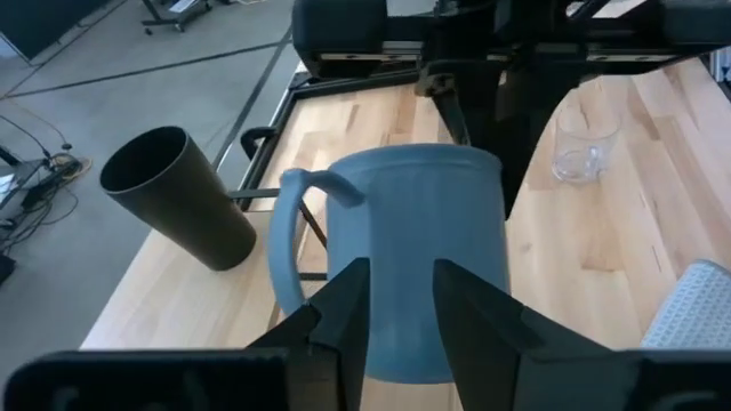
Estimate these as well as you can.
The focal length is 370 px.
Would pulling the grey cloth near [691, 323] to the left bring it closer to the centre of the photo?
yes
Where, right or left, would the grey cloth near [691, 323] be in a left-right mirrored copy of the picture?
left
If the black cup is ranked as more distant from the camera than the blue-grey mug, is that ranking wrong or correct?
correct
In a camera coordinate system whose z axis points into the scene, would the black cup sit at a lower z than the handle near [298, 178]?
no
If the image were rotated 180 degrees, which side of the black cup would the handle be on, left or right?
left
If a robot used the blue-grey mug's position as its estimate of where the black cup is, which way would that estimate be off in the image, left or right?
right
